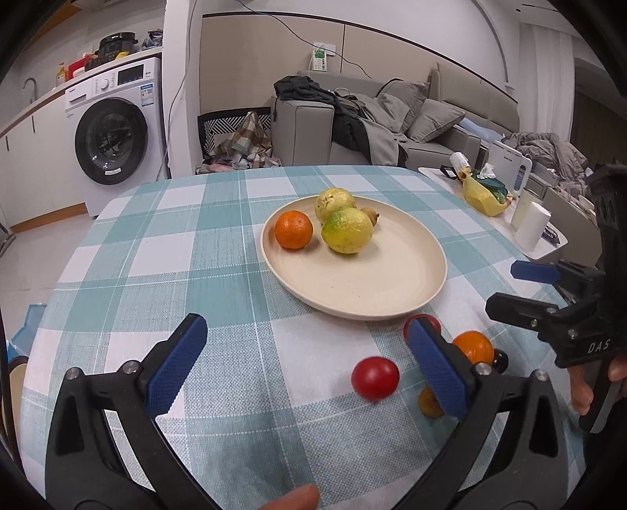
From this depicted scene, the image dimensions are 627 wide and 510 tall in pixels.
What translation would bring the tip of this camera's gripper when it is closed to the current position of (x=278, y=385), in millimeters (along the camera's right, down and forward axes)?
(-22, 73, 36)

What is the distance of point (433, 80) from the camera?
169.8cm

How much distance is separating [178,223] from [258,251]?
0.14m

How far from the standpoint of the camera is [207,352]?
182 millimetres

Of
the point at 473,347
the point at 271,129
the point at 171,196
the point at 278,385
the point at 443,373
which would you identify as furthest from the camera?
the point at 271,129

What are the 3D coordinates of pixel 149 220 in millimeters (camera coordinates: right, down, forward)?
(-259, -44, 333)

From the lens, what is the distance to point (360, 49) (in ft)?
4.87

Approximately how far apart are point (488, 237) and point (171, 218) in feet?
1.85

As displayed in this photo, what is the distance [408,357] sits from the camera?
7.42 inches

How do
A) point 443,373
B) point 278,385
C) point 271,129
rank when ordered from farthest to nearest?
point 271,129 > point 278,385 > point 443,373

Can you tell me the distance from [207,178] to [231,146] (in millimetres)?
1420

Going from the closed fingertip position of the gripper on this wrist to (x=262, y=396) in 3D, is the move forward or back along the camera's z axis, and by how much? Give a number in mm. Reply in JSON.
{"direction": "forward", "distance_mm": 27}

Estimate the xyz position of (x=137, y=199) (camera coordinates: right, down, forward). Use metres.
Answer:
(-0.339, -0.096, 0.390)

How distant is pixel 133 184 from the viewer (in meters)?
1.20

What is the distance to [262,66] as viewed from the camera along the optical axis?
4.723ft

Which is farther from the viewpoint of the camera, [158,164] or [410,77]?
[410,77]

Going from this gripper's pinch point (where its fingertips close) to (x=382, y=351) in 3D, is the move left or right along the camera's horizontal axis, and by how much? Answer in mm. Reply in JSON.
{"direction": "right", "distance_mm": 68}

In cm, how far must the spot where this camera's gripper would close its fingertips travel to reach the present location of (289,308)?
10.4

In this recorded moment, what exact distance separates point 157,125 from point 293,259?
135.5 cm

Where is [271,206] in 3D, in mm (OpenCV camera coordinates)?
(-58, -67, 385)

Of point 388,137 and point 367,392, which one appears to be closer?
point 367,392

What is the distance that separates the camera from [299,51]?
4.636ft

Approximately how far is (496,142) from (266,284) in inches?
42.94

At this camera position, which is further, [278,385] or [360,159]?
[360,159]

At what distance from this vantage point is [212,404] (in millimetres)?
146

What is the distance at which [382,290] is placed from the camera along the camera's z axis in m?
0.25

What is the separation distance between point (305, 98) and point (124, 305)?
127.2cm
